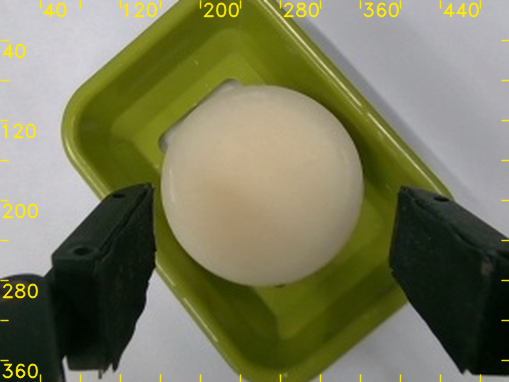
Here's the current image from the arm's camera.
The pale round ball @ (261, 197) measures 0.062m across.
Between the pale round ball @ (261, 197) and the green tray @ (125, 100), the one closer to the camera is the pale round ball.
